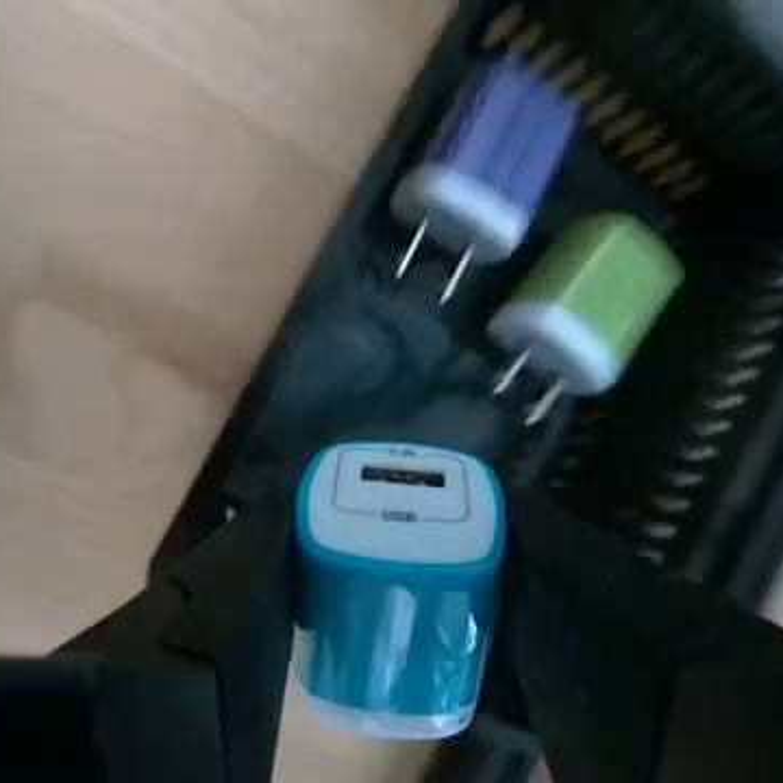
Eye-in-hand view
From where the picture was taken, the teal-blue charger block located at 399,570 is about 8.3 cm away.
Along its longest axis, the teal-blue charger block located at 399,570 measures 3.9 cm.
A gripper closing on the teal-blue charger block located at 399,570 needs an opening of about 2.5 cm.
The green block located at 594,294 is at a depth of 17.5 cm.
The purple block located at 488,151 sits 15.9 cm from the camera.
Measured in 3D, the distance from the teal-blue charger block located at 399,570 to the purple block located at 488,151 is 11.1 cm.
